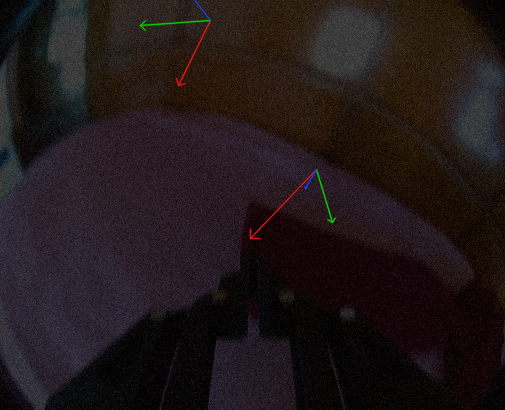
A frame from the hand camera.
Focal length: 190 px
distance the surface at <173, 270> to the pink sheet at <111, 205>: 4.1in
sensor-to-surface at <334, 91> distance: 10.4in
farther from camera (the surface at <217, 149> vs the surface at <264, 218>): the surface at <217, 149>
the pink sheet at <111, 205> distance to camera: 6.6in
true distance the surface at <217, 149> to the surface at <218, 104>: 6.9in
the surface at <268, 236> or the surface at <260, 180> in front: the surface at <268, 236>
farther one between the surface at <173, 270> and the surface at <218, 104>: the surface at <218, 104>
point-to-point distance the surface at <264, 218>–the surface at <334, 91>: 10.1in
